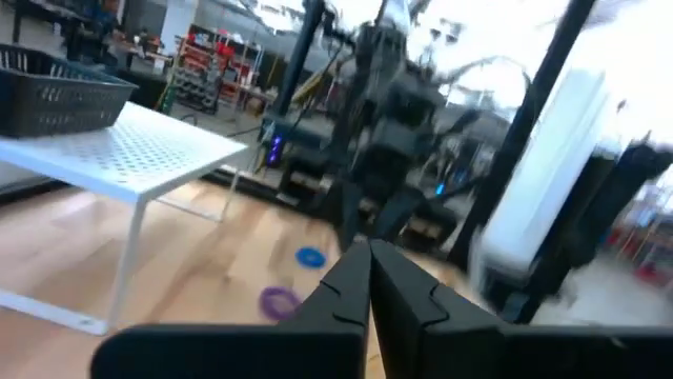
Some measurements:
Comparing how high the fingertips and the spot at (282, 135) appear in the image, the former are lower.
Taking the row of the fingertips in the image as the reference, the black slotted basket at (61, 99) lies above it.
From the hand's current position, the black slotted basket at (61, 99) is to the left.
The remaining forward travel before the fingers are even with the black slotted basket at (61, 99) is 197 millimetres.
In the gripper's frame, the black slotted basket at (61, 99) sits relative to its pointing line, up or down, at 33 millimetres up.
